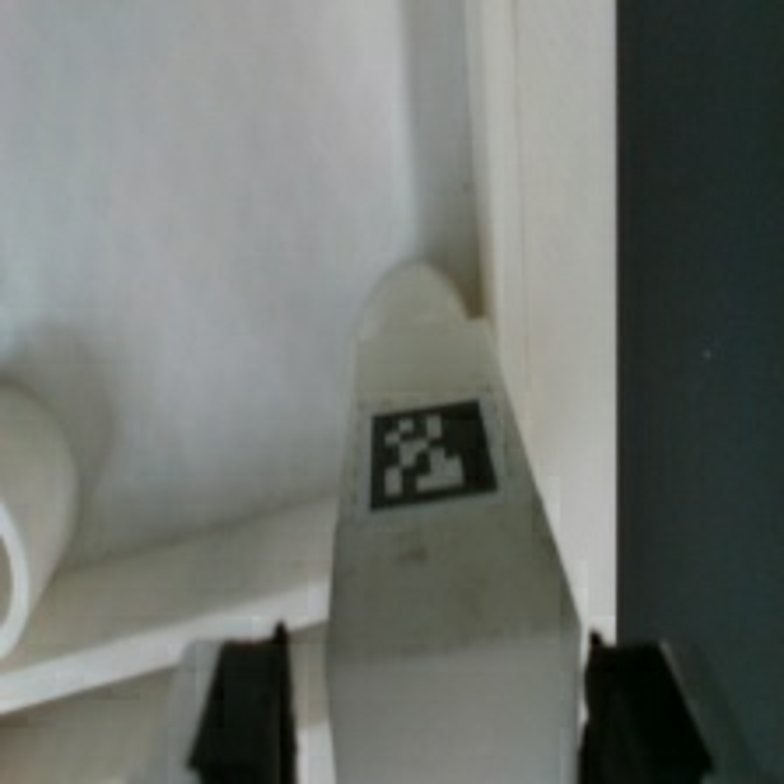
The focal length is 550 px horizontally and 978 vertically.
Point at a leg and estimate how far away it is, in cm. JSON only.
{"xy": [428, 456], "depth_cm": 9.4}
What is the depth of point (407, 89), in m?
0.144
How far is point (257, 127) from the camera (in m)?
0.145
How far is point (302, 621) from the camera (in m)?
0.147
